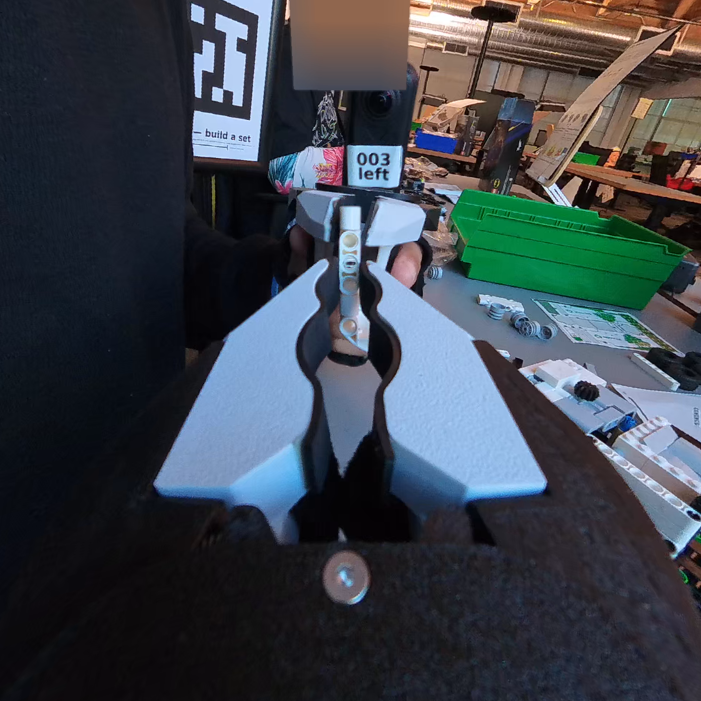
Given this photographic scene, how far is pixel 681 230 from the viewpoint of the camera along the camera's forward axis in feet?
15.306

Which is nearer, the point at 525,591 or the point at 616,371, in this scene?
the point at 525,591

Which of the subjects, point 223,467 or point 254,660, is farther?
point 223,467

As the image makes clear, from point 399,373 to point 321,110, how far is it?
1.115 m

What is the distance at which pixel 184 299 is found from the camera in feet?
1.127

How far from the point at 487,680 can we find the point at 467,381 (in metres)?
0.049

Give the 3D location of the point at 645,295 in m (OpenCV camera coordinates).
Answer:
(0.427, -0.084, 0.560)

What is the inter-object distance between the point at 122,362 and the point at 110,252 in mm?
66

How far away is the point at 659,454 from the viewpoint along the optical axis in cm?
22.3

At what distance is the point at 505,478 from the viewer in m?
0.068

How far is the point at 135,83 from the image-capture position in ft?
0.657

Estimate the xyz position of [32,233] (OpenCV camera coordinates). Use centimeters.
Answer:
(-14.3, -5.4, 17.2)

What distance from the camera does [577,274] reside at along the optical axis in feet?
1.818

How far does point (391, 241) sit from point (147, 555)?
0.135m

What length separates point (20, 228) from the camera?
0.167m

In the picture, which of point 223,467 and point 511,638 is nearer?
point 511,638

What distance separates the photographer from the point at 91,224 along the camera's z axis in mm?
198

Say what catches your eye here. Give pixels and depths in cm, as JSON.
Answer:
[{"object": "green plastic bin", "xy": [558, 248], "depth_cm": 53.2}]
